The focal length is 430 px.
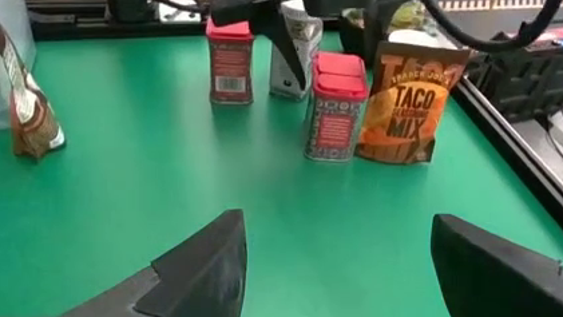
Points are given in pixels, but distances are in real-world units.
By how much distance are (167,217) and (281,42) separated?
0.558 ft

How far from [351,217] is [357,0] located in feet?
0.596

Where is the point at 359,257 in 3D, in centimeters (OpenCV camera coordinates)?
(6.3, 7.9, 34.8)

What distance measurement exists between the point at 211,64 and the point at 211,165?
10.5 centimetres

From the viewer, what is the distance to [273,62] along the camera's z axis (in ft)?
1.540

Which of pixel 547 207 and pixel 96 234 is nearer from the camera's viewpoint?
pixel 96 234

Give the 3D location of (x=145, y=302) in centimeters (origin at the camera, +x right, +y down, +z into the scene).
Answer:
(-1.9, 2.1, 6.3)

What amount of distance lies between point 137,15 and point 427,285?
459 millimetres

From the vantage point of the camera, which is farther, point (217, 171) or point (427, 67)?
point (217, 171)

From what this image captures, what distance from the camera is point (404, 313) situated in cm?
31.6

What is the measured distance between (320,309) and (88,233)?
0.188 meters

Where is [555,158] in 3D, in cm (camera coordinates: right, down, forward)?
(122.9, 0.0, 188.4)

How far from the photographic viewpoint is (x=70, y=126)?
0.431m

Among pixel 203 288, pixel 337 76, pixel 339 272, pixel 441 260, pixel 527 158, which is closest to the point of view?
pixel 203 288

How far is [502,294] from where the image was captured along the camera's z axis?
0.242ft

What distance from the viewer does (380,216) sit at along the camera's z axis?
37.9 cm

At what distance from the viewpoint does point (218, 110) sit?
0.468m

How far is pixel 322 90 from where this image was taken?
0.371 meters

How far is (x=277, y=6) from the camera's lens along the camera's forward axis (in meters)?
0.333

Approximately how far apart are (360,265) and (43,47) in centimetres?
44.8

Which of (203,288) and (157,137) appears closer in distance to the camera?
(203,288)

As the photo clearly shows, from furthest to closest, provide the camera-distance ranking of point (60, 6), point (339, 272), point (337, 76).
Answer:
point (60, 6), point (337, 76), point (339, 272)

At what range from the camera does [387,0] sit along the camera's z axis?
335mm
